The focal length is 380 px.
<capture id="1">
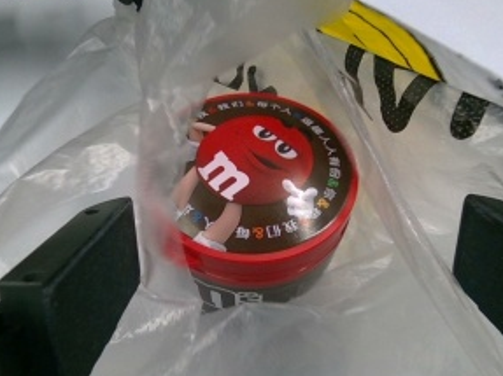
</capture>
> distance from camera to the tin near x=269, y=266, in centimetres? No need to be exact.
10 centimetres
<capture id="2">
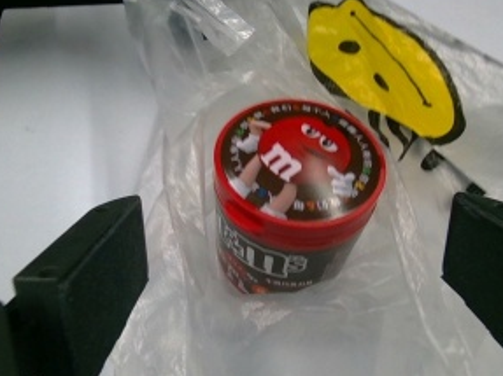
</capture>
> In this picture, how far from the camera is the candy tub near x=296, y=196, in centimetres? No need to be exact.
13 centimetres
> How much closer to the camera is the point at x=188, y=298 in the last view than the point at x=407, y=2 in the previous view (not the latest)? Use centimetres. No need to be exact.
13 centimetres
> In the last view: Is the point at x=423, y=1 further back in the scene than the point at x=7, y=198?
yes
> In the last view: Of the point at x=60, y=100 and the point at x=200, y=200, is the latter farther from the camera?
no
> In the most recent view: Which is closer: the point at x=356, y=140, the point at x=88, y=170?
the point at x=356, y=140
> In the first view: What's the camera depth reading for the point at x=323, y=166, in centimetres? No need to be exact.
11 centimetres
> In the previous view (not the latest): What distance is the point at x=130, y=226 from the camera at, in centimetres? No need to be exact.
9 centimetres
